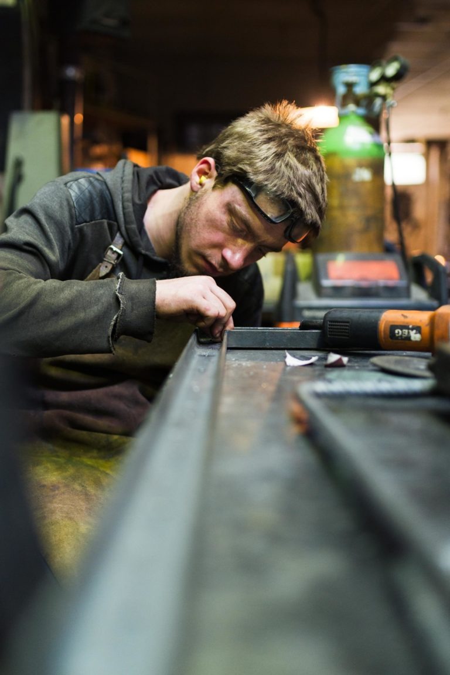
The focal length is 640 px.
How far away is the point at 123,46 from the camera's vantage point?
271 inches

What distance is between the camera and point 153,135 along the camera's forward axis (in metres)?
6.92

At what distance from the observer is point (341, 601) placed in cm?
32

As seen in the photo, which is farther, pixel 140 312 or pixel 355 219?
pixel 355 219

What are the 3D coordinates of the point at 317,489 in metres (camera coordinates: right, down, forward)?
(0.06, 0.10, 0.44)

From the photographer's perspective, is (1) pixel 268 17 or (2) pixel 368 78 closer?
(2) pixel 368 78

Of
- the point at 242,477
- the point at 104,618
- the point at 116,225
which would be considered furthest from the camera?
the point at 116,225

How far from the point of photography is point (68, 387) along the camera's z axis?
5.27 feet

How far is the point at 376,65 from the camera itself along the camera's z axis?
267cm

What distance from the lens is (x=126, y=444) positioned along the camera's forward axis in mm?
1562

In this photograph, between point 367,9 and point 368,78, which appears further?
point 367,9

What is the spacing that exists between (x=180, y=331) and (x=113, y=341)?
1.32ft

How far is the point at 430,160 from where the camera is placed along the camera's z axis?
11039mm

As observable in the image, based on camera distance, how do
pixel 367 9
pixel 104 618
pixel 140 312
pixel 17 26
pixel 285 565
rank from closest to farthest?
pixel 104 618 → pixel 285 565 → pixel 140 312 → pixel 17 26 → pixel 367 9

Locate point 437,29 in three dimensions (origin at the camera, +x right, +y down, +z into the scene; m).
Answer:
(2.06, -3.00, 6.23)

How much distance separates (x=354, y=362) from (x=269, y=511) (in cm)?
64

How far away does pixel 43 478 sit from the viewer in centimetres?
134

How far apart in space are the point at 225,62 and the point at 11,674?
26.0ft

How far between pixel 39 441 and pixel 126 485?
47.9 inches

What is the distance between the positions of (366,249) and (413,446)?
87.8 inches

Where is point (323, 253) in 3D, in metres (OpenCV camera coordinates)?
(0.40, -0.34, 2.61)

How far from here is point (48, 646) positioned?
0.39 metres

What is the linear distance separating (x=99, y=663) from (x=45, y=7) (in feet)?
15.5
